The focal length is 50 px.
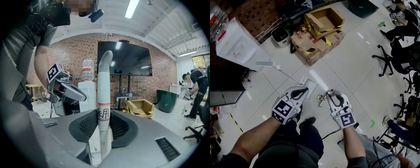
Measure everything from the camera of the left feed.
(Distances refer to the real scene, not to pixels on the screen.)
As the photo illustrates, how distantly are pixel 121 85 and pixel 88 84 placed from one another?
0.729 metres

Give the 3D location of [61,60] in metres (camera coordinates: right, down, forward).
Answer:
(-1.462, -0.761, 1.266)

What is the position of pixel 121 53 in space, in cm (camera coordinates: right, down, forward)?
(34.1, -62.8, 91.2)

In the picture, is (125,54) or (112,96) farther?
(112,96)

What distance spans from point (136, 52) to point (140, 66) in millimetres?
348

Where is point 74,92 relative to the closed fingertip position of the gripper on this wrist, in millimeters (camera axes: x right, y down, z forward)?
(-102, -20, 52)

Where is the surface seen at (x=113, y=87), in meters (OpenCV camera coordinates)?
(0.249, 0.110, 1.389)

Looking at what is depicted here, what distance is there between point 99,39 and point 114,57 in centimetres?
103.2

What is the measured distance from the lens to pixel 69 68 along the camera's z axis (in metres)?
1.247

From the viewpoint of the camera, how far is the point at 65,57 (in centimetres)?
126.9

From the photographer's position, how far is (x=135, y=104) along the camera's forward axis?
2.809ft

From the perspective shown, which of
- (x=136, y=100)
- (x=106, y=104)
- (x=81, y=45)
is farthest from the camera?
(x=81, y=45)

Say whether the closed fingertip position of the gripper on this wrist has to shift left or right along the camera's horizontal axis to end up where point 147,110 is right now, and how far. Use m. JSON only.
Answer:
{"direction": "right", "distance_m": 0.783}

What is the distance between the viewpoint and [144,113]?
1.862ft

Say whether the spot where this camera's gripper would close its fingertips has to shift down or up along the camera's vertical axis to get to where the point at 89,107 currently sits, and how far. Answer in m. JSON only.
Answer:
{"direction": "down", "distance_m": 0.476}

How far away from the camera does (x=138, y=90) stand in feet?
4.643

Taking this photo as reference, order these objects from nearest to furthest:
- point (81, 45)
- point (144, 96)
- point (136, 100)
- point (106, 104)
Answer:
point (106, 104) → point (136, 100) → point (81, 45) → point (144, 96)

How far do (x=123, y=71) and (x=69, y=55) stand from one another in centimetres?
170.6

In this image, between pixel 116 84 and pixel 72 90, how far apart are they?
131.2 centimetres

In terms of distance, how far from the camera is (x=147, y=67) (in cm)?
92.1

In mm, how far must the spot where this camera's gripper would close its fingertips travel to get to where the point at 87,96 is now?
933

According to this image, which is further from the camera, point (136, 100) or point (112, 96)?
point (112, 96)

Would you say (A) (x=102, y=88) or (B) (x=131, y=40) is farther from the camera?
(B) (x=131, y=40)

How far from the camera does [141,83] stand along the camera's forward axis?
55.29 inches

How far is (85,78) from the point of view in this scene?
38.66 inches

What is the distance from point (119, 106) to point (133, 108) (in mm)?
617

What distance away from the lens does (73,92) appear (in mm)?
157
